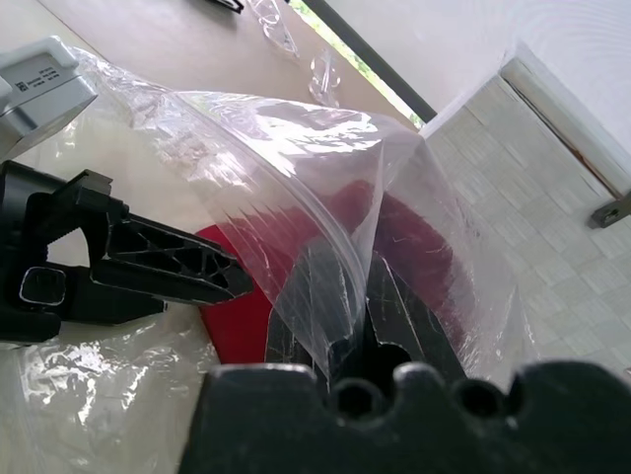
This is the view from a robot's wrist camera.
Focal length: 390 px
what depth is point column 73, row 386 at
(Unit: inches) Looks like 6.1 inches.
Guess how far point column 624, row 227 is from the lens. (Unit: inches) It's roughly 10.5 inches from the lens.
Estimate depth: point column 611, row 234. (Unit: inches) About 10.7 inches.
What's the distance to point column 521, row 182 from the camera position? (Unit: inches) It's roughly 11.1 inches from the lens.
Tell me how far into the scene point column 363, row 96 sits, measured from the camera. (Unit: inches) Around 20.0 inches.
Q: distance between point column 611, row 234 and point column 624, row 227? (Unit: inches) 0.3 inches
How far is point column 466, row 197 from where the picture was taken? (Unit: inches) 11.8 inches.
Point column 147, row 41 — depth? (Unit: inches) Point column 147, row 41 sits about 12.5 inches away.
